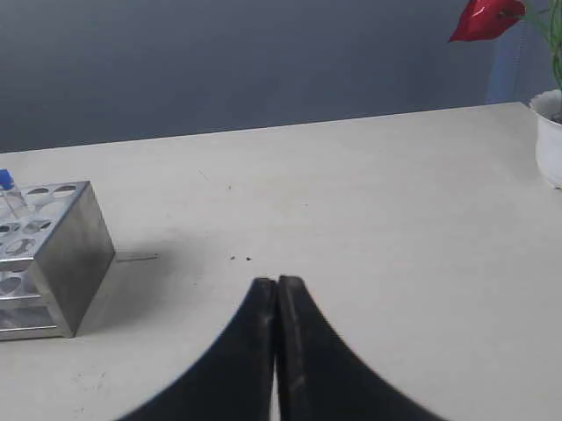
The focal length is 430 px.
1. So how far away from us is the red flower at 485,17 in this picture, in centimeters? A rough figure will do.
63 centimeters.
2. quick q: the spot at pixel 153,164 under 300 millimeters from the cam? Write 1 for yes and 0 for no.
0
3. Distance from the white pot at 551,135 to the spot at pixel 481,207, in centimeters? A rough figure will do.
10 centimeters.
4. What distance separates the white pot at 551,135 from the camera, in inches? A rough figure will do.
18 inches.
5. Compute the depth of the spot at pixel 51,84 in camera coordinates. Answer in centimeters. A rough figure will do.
96 centimeters.
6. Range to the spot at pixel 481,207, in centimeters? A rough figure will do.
45 centimeters.
